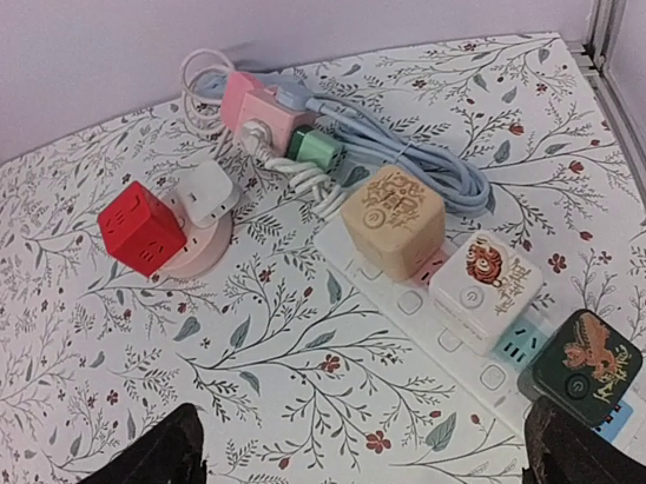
Q: distance gripper fingertips→the white plug block seen at column 206, row 192? Report lengths in centimeters. Number only.
A: 33.1
Q: Quick one: is the red cube socket leftward of the tool tip?
A: yes
Q: 60cm forward along the gripper axis — would that still leave it short of the red cube socket?
A: no
